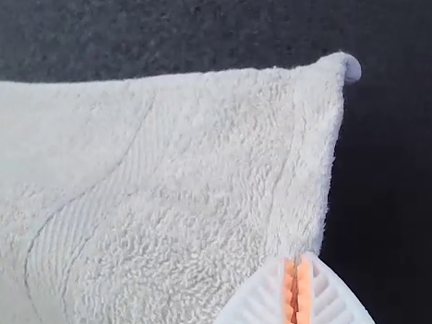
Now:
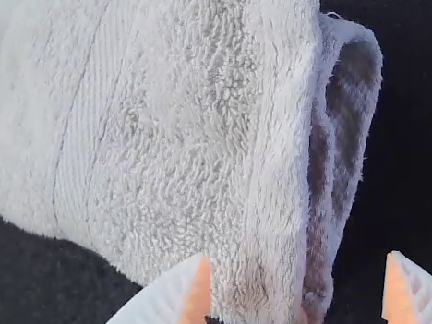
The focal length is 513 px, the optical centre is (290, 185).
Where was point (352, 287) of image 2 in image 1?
out of view
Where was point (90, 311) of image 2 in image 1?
out of view
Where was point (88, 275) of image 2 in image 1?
out of view
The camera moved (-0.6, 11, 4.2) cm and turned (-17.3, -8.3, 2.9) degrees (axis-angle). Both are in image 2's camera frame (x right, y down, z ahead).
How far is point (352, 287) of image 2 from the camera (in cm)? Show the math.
In image 1: out of view, so can't triangulate
Depth ~ 13.5 cm
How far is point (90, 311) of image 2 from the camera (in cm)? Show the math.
In image 1: out of view, so can't triangulate
Depth ~ 17.5 cm
